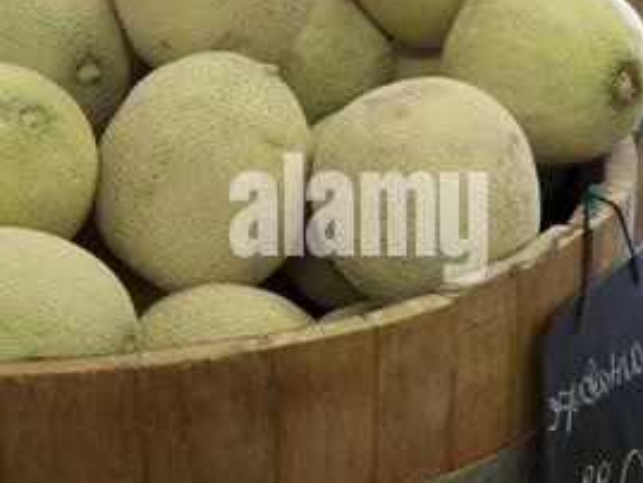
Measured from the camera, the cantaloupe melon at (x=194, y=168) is 1.35 meters away.
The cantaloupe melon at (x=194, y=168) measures 0.15 meters across.
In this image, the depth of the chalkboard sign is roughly 1.40 meters.
